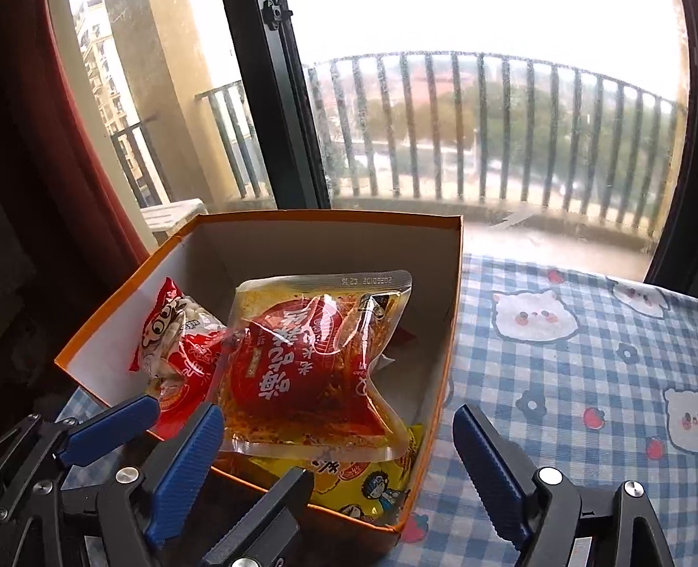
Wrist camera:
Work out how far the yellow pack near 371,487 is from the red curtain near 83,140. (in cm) About 79.6 cm
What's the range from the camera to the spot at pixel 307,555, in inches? About 6.6 in
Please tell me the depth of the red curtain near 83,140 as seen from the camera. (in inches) About 19.1 in
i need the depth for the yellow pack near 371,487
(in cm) About 17.1 cm
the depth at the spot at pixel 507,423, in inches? About 9.0 in
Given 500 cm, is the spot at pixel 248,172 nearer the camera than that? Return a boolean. True
